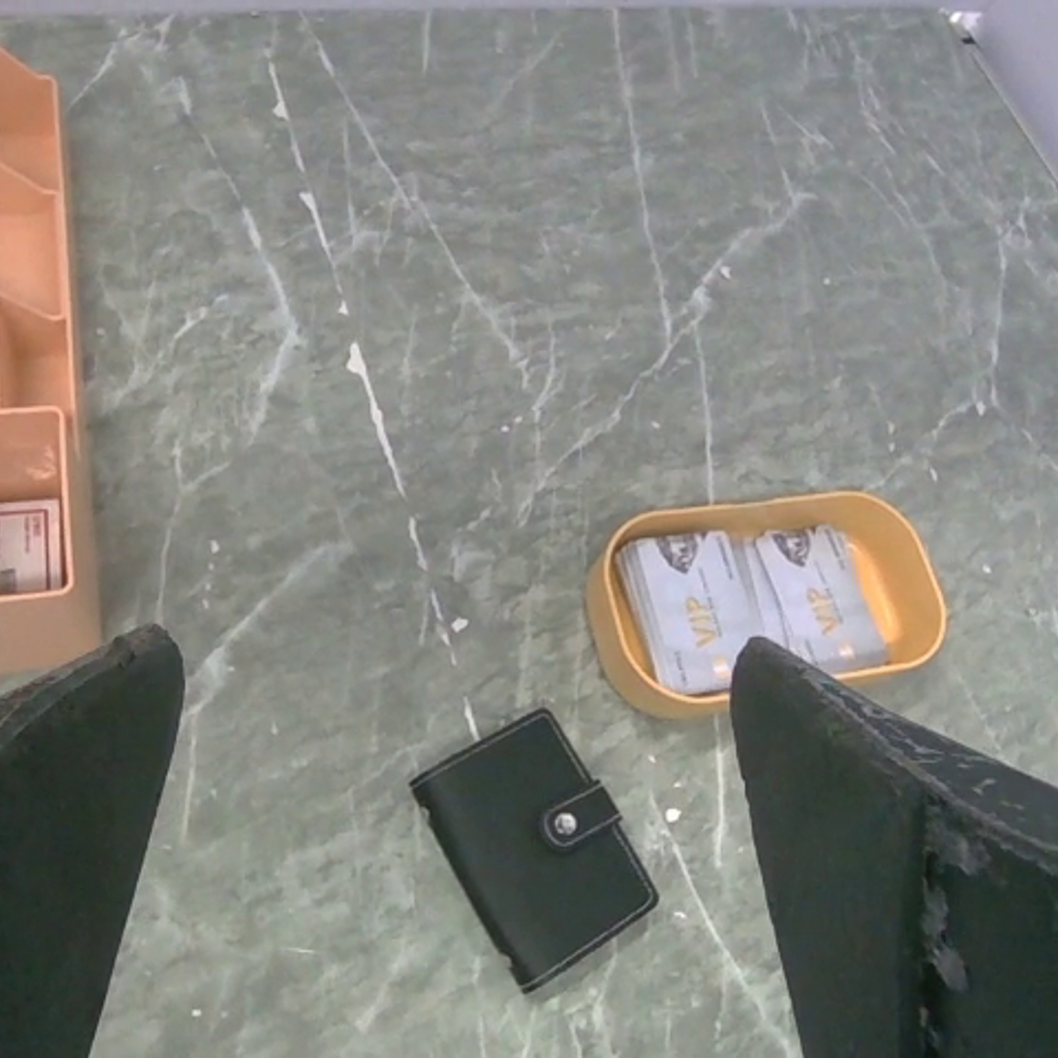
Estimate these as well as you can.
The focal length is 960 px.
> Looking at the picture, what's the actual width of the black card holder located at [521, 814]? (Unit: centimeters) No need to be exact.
8 cm
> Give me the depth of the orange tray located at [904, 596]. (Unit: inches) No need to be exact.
21 in
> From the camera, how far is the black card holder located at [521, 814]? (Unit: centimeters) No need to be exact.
44 cm
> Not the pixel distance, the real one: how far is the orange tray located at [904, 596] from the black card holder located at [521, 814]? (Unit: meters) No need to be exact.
0.25 m
